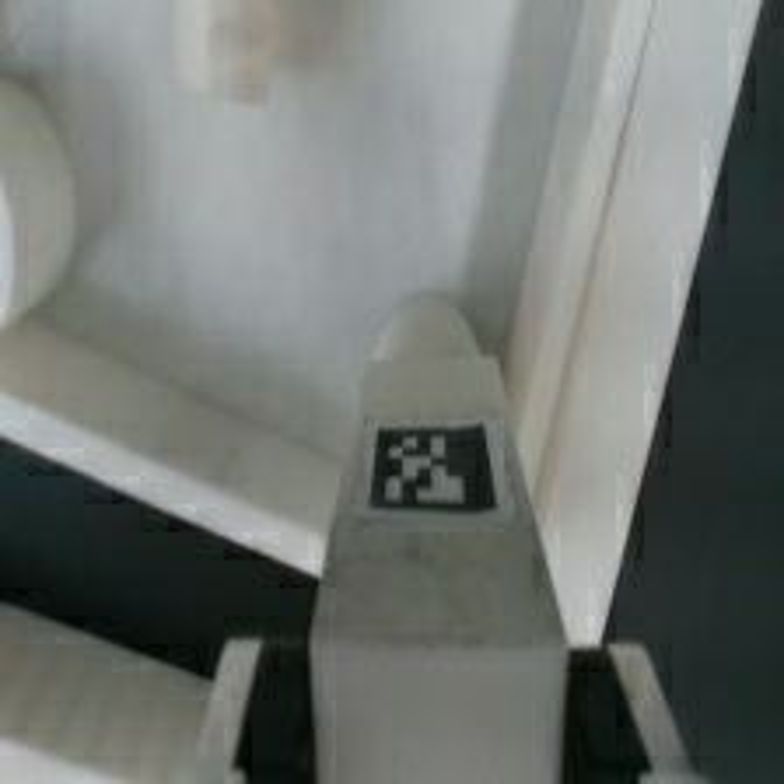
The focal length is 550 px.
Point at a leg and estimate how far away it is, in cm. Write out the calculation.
Pixel: (439, 526)
Edge pixels: (330, 540), (537, 540)
Size in pixels = 537 - 330 = 207 px
Physical size: about 2.8 cm
Distance = focal length * physical size / size in pixels = 550 * 2.8 / 207 = 7.4 cm
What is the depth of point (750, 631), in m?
0.17
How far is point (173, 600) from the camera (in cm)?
17.3
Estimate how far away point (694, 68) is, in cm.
11.1
